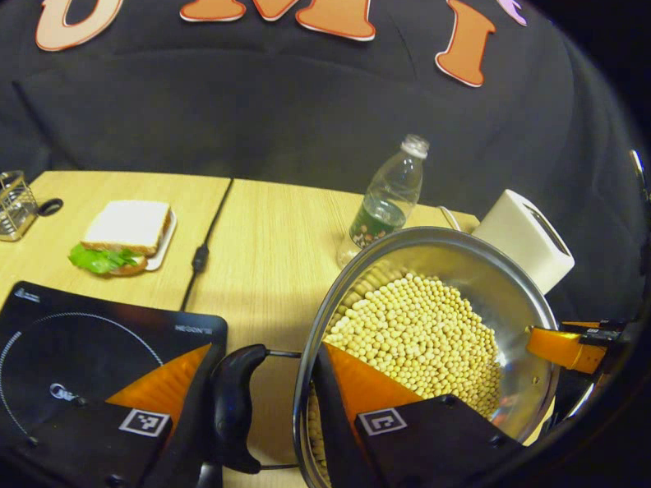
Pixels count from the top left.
What's the front-to-back distance from the single induction cooktop seen at [81, 347] to pixel [99, 155], relative to the camera?
12.0 inches.
How much further from the camera does pixel [334, 269] appear to be than pixel [376, 302]?
5.9 inches.
Is the separation between pixel [38, 253] and the camera under 3 inches?
No.
